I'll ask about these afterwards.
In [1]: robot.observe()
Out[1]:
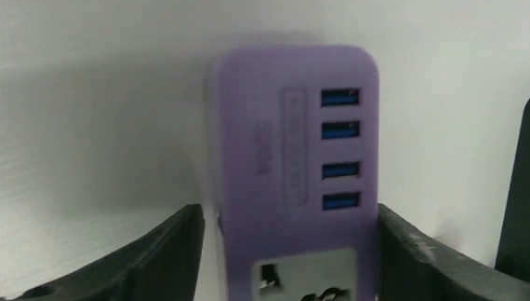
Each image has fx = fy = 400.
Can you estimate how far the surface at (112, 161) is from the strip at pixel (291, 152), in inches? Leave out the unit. 2
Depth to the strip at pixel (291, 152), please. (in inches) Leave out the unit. 4
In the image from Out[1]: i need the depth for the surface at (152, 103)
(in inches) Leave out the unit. 5
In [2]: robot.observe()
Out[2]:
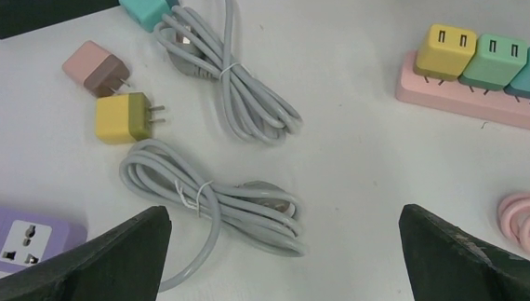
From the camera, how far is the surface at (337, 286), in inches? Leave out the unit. 13
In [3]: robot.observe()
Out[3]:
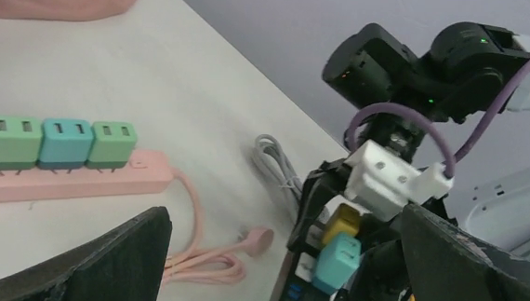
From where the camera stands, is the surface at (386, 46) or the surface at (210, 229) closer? surface at (386, 46)
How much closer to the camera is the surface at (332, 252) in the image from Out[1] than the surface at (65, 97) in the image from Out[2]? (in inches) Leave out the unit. 11
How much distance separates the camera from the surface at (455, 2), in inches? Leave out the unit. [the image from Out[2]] 17
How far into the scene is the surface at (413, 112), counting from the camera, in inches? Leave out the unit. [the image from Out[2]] 15
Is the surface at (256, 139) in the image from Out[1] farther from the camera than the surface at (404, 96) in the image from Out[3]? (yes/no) No
